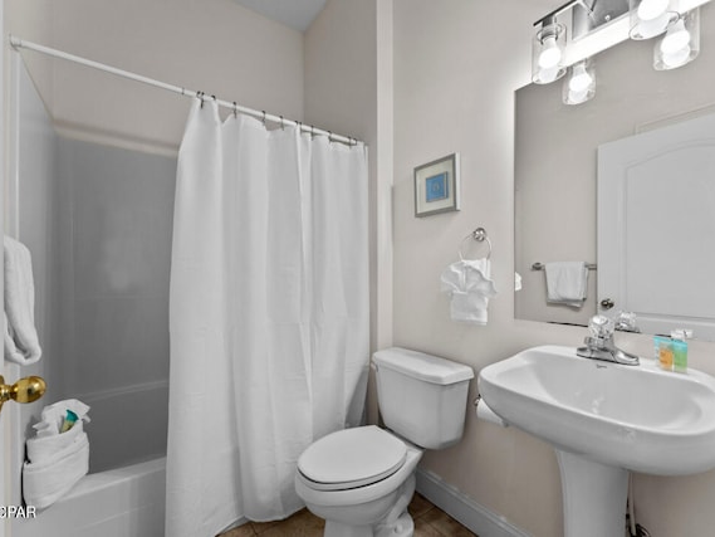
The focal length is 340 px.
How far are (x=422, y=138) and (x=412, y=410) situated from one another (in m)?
1.28

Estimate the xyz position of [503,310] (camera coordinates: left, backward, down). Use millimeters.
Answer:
(-585, -1380, 168)

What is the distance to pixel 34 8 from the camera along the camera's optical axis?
1280 mm

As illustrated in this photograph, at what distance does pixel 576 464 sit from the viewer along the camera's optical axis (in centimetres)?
97

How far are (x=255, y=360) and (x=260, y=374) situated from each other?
0.07 m

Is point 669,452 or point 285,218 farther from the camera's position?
point 285,218

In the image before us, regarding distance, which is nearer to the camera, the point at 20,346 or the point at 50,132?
the point at 20,346

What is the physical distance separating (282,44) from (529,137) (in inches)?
76.7

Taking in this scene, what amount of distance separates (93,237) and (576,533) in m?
2.42

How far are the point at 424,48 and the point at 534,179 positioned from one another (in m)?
0.91

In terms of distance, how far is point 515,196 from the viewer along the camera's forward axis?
4.37ft

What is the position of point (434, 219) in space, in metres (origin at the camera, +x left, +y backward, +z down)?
(-0.37, -1.64, -0.24)

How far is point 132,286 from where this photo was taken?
1.91 metres

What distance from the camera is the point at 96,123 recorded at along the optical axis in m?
1.77

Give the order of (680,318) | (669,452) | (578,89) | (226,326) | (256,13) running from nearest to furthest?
(669,452), (680,318), (578,89), (226,326), (256,13)

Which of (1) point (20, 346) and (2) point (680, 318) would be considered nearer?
(1) point (20, 346)

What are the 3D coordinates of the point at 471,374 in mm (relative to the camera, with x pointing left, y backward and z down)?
(-478, -1433, 444)

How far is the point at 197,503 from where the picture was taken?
4.27 ft

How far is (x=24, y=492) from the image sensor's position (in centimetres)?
103

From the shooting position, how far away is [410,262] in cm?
177

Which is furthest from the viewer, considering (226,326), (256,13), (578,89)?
(256,13)

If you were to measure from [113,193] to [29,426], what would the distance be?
1239 millimetres

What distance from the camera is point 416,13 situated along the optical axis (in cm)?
172
